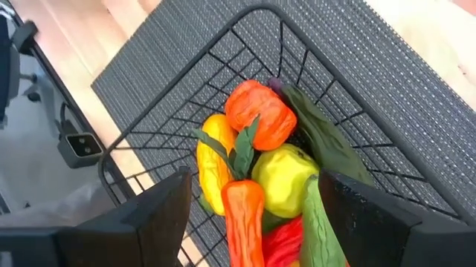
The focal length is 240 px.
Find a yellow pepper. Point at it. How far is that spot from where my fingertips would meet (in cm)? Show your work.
Where the fingertips would meet: pixel (259, 176), depth ≈ 10.9 cm
Yellow pepper: pixel (285, 167), depth ≈ 23.2 cm
Ahead = object depth - fingertip depth = 23.2 - 10.9 = 12.3 cm
Right of the fingertips ≈ 3.7 cm
Down from the fingertips ≈ 1.2 cm
Straight-line distance = √(ahead² + right² + down²) = √(12.3² + 3.7² + 1.2²) = 12.9 cm
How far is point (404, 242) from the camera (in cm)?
6.1
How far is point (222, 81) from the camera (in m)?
0.32
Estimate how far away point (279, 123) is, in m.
0.23
